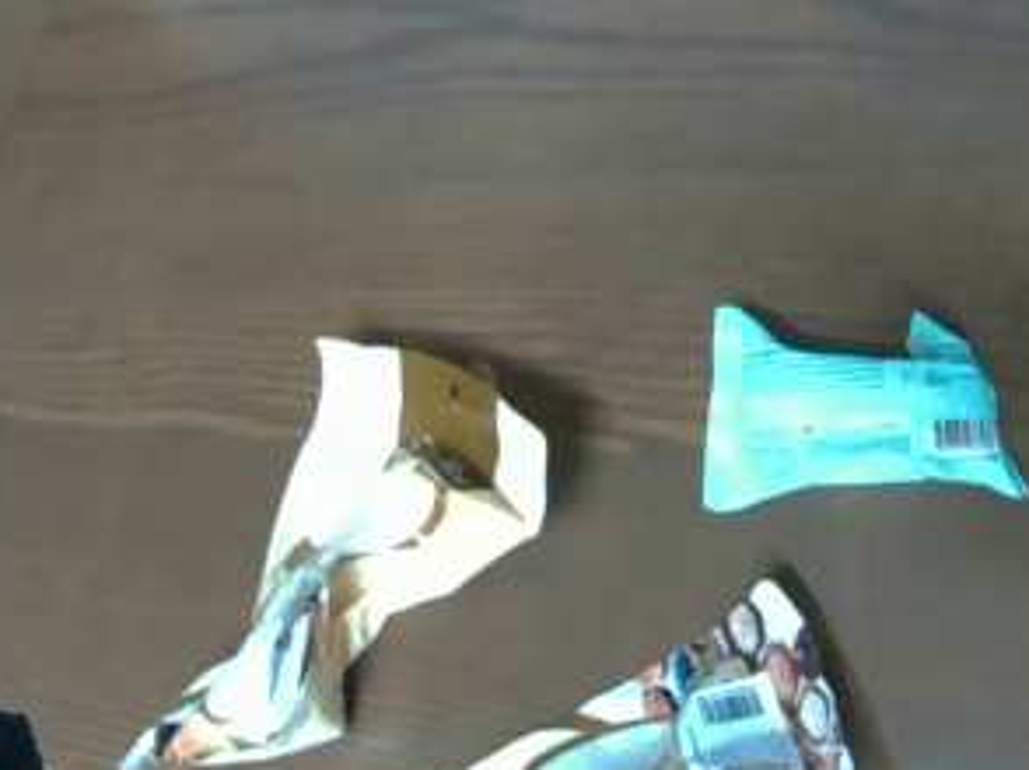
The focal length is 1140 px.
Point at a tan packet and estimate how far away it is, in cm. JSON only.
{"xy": [414, 484], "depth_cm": 47.6}
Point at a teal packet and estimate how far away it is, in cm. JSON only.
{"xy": [827, 418], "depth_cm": 44.2}
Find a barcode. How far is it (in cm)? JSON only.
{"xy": [733, 705], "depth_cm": 44.0}
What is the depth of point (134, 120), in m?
0.697
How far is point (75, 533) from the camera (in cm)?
58.7
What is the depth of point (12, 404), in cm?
63.7
